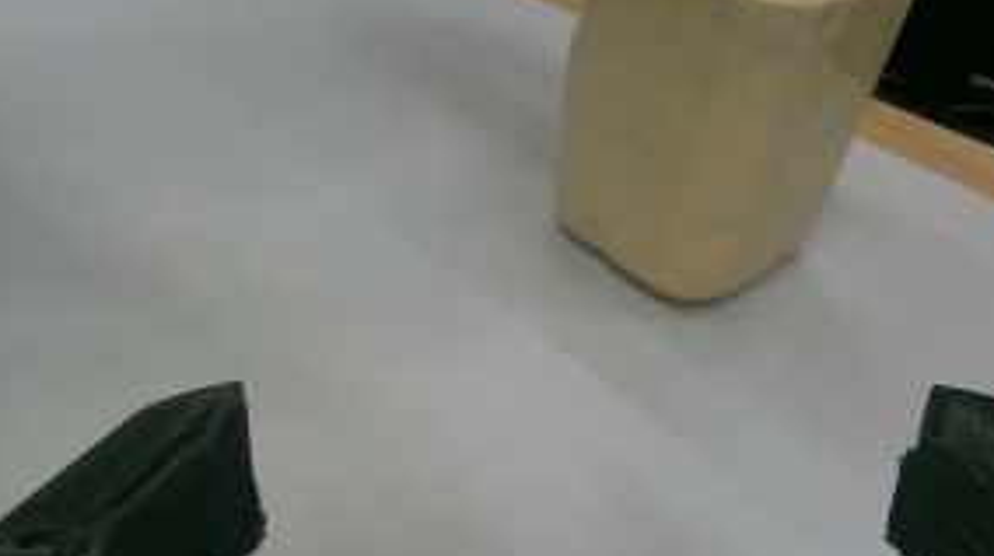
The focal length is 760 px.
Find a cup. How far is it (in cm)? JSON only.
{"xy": [719, 120], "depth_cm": 22.2}
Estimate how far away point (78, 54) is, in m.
0.39
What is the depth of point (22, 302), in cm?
26.0
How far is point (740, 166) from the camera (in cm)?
23.1
